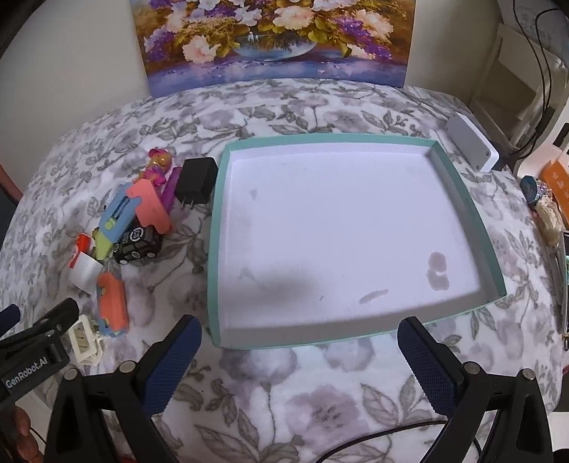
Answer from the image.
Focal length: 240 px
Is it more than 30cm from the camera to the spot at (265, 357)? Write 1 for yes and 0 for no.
0
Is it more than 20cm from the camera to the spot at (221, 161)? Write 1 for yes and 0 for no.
1
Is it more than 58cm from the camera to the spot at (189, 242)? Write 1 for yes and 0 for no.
0
